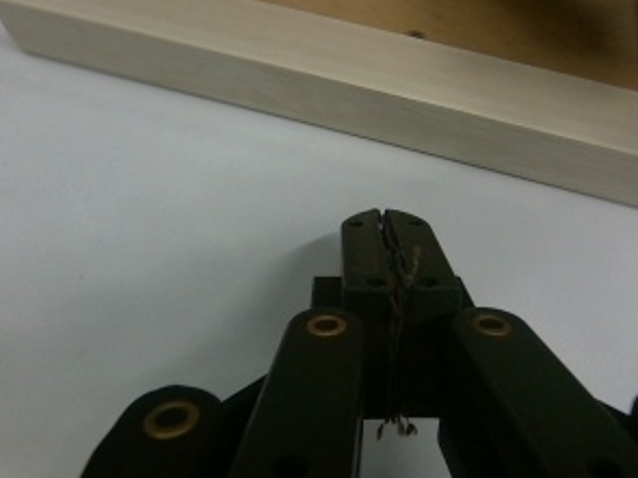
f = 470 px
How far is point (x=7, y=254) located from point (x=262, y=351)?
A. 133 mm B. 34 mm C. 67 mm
C. 67 mm
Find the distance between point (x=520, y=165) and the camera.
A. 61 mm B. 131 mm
B. 131 mm
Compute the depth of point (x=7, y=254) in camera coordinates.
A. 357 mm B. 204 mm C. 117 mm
C. 117 mm
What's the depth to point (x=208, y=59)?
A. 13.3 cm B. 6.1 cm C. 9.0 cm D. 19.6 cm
A. 13.3 cm
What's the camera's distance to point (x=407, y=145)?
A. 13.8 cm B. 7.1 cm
A. 13.8 cm
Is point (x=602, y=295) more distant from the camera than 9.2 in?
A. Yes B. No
B. No
